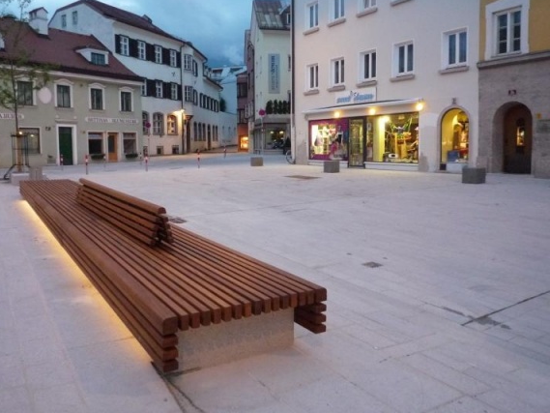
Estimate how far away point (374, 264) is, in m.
6.137
